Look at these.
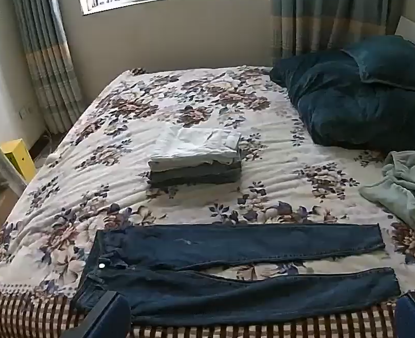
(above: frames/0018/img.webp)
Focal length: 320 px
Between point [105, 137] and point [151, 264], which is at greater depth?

Point [105, 137].

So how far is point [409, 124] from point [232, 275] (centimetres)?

Approx. 100.6 cm.

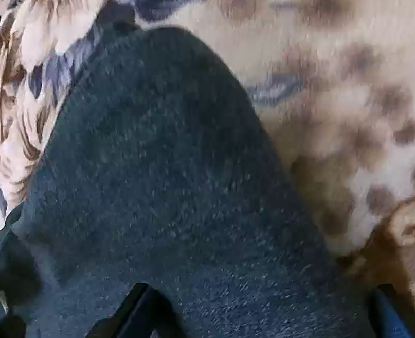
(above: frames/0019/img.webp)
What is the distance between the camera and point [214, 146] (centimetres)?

Approx. 9.8 cm.

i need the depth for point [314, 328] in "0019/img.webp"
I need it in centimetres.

Approx. 8.9 cm.

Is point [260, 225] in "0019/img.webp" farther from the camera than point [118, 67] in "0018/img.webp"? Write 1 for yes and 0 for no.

0

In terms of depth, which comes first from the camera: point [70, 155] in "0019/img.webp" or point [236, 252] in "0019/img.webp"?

Point [236, 252] in "0019/img.webp".

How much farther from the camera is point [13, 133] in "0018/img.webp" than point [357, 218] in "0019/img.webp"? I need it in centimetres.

234.9 cm.

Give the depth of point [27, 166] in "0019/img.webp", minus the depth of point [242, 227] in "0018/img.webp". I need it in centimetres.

-82.3 cm.

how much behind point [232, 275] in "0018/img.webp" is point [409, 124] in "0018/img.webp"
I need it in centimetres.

Approx. 29.1 cm.

